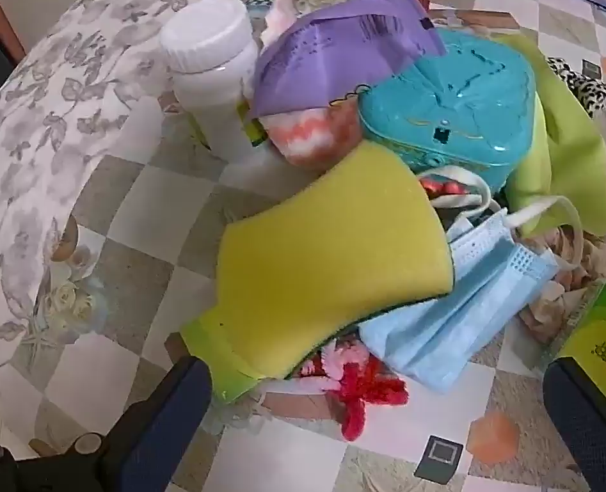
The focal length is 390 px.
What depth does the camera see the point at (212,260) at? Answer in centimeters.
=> 23.9
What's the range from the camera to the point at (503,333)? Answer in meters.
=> 0.193
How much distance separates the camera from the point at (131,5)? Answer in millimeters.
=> 394
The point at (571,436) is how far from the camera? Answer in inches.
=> 3.0
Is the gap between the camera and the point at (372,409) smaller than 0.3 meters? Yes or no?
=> Yes
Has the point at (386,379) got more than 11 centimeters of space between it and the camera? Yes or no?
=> Yes
